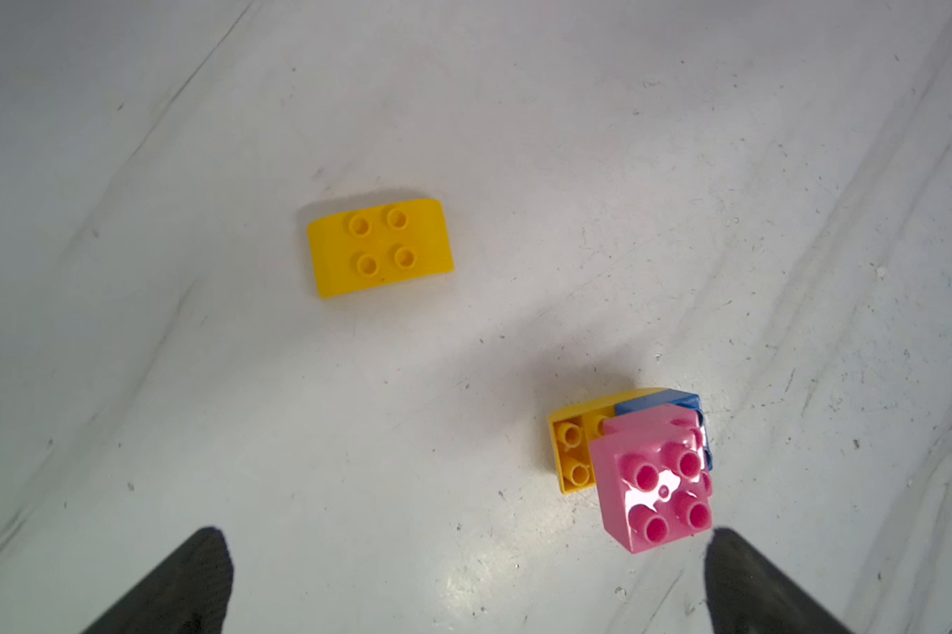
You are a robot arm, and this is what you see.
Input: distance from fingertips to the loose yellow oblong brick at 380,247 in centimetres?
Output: 13 cm
